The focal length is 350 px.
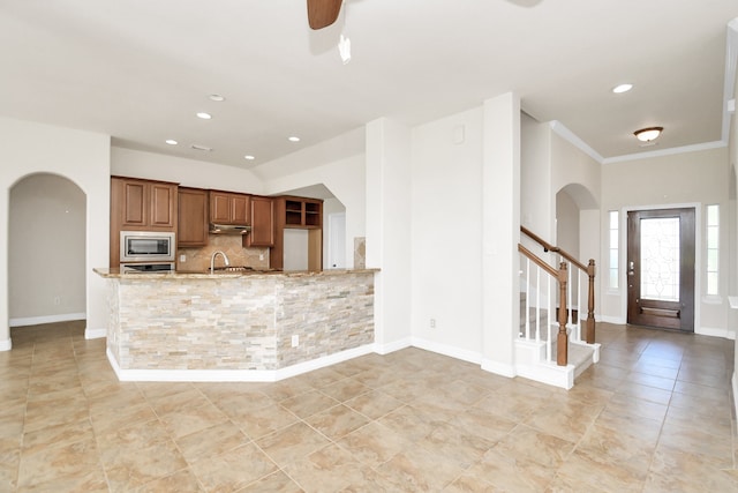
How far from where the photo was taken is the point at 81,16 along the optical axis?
7.80 ft

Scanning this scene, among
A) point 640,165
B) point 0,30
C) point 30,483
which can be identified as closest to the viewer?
point 30,483

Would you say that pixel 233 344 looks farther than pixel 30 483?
Yes

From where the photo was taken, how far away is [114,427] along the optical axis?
250 centimetres

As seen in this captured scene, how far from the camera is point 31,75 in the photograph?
10.5 feet

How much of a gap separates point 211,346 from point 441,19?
11.1ft

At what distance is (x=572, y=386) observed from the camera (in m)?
3.29

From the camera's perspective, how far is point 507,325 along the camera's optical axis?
355 centimetres

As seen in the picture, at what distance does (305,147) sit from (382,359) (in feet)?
11.4

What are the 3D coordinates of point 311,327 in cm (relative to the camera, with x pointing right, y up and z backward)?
(-61, -86, -372)

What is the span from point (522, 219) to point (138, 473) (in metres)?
4.47

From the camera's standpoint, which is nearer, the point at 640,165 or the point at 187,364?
the point at 187,364

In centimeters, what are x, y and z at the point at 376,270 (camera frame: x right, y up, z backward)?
(9, -29, -423)

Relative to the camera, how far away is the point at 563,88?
11.2 ft

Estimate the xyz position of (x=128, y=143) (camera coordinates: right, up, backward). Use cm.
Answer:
(-367, 157, -531)

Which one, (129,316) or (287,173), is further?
(287,173)

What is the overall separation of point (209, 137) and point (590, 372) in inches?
223

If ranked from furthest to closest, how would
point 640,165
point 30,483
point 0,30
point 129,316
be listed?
point 640,165 → point 129,316 → point 0,30 → point 30,483

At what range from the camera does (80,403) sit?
2877 mm

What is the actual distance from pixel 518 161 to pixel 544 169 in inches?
40.3

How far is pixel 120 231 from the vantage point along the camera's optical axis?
5113 millimetres

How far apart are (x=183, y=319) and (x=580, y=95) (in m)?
4.55

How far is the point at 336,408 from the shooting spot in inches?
112
